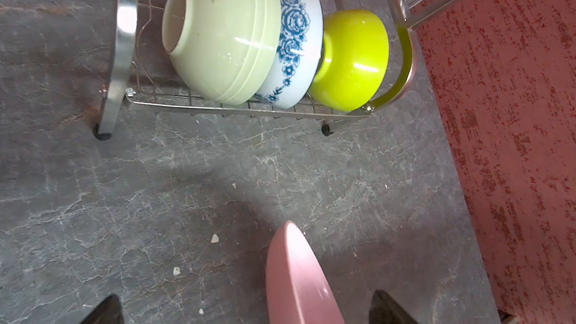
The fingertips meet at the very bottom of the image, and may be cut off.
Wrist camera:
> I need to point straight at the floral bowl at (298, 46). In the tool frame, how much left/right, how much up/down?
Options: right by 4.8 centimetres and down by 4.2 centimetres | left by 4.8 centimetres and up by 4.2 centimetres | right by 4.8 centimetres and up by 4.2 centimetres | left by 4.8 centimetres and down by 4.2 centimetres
right by 4.8 centimetres and up by 4.2 centimetres
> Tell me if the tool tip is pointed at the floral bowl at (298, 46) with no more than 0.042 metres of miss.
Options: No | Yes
No
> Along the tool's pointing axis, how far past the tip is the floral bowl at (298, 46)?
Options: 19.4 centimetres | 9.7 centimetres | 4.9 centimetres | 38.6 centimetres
19.4 centimetres
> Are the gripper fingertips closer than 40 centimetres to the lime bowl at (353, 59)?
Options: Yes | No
Yes
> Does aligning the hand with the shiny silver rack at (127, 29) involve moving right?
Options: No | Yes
No
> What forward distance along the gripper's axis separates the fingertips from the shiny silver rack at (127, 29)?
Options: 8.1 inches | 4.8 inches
4.8 inches
